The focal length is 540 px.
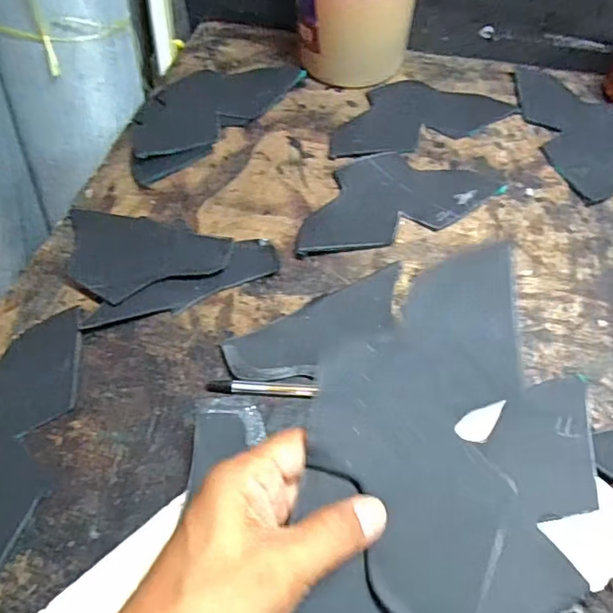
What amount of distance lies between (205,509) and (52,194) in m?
0.455

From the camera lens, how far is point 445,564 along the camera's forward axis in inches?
8.97

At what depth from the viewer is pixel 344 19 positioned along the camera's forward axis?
0.486 metres

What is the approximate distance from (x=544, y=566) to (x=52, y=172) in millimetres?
530

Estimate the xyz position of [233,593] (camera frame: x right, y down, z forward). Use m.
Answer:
(-0.025, 0.099, 0.186)

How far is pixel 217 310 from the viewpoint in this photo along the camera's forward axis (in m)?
0.398

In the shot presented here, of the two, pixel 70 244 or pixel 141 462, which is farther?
pixel 70 244

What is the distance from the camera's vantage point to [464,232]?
43.7 centimetres

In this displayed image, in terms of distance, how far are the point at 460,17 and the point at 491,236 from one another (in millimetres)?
305

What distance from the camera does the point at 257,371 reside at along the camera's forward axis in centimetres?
36.4

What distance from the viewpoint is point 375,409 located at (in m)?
0.251

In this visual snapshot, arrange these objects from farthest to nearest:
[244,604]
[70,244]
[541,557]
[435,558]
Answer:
[70,244], [541,557], [435,558], [244,604]

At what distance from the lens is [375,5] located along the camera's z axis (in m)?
0.478

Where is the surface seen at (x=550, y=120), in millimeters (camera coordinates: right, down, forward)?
(230, -176, 508)

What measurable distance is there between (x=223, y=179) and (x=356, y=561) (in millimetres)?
343

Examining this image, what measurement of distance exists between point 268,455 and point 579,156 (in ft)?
1.355

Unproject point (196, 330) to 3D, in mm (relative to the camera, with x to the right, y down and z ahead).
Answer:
(-79, 17, 389)

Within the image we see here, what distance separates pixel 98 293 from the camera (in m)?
0.394

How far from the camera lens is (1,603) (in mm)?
292

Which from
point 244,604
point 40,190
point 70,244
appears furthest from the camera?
point 40,190

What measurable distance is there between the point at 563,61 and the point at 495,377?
1.599 feet

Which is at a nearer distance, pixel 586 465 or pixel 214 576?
pixel 214 576

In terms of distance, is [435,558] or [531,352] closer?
[435,558]
